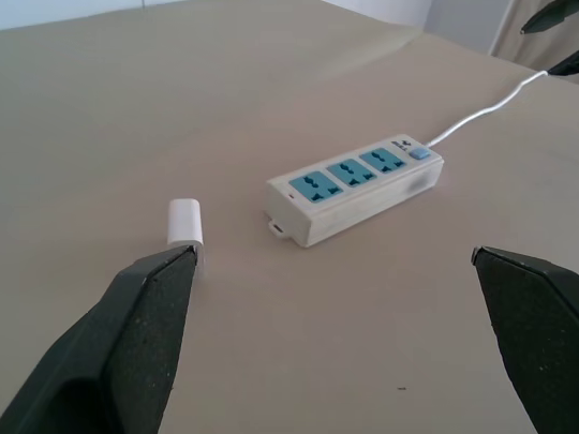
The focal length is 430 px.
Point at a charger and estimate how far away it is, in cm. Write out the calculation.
Pixel: (184, 221)
Edges: (167, 233), (203, 233)
Apparent size = 203 - 167 = 36 px
Real size ≈ 2.4 cm
Depth = focal length × real size / apparent size = 430 × 2.4 / 36 = 28.7 cm
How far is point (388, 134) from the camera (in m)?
0.502
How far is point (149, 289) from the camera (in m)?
0.075
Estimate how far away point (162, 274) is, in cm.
8.1
